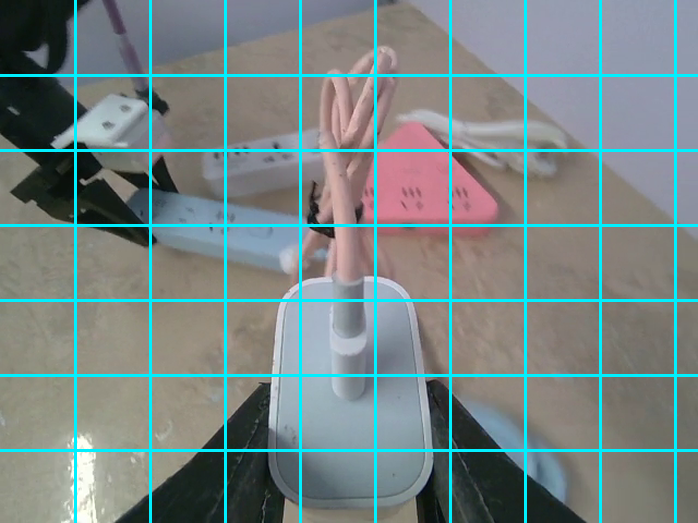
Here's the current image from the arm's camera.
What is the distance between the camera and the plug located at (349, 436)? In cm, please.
7.7
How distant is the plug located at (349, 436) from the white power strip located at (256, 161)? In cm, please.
39.5
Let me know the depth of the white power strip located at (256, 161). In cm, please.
43.7
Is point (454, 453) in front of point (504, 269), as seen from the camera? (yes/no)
Yes
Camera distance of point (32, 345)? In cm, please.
36.1
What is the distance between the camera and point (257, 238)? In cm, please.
35.5
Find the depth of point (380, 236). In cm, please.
40.4
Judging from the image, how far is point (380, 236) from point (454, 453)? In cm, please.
34.1
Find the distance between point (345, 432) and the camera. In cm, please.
7.8
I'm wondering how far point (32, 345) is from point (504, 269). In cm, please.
41.2
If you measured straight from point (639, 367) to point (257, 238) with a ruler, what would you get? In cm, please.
31.0
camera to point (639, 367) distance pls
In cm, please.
31.3
